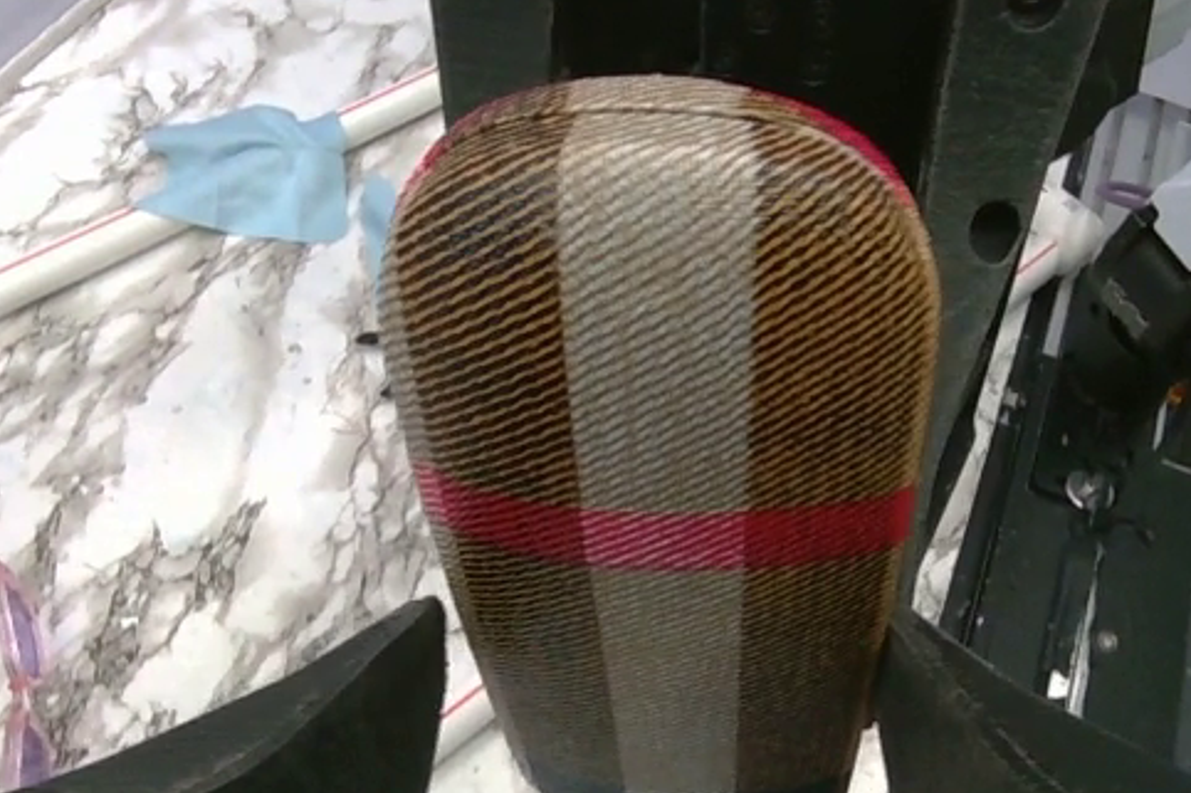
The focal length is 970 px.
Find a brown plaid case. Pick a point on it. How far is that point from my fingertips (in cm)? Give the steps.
Where the fingertips would meet: at (656, 626), depth ≈ 14.9 cm
Brown plaid case: at (660, 300), depth ≈ 9.2 cm
Forward = object depth - fingertip depth = 9.2 - 14.9 = -5.7 cm
Right of the fingertips ≈ 0.3 cm
Down from the fingertips ≈ -3.8 cm
Straight-line distance = √(forward² + right² + down²) = √((-5.7)² + 0.3² + (-3.8)²) = 6.9 cm
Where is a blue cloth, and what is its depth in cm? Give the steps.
Pixel: (250, 171)
Opposite edges: (166, 162), (345, 180)
Size in pixels = √((345 - 166)² + (180 - 162)²) = 180 px
Real size ≈ 11.9 cm
Distance = focal length · real size / size in pixels = 970 · 11.9 / 180 = 64.1 cm
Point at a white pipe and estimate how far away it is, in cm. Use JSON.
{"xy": [124, 233], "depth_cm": 58.7}
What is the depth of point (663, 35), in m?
0.173
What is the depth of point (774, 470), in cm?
10.2
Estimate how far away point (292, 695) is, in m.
0.104
